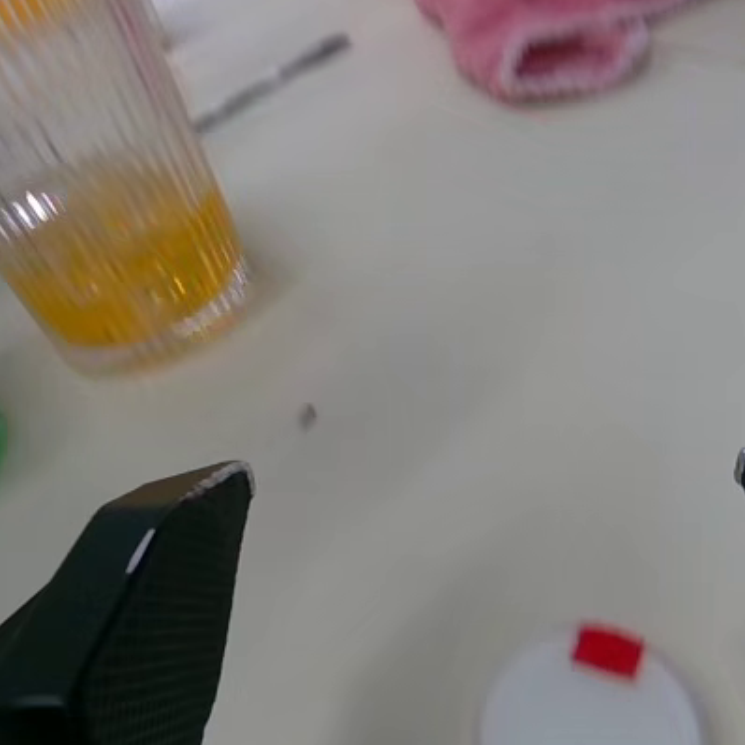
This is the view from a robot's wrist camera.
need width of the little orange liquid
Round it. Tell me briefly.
The little orange liquid: about 6 cm.

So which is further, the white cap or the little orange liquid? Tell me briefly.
Looks like the little orange liquid.

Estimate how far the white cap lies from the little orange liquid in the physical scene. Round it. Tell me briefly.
Best guess: 17 cm.

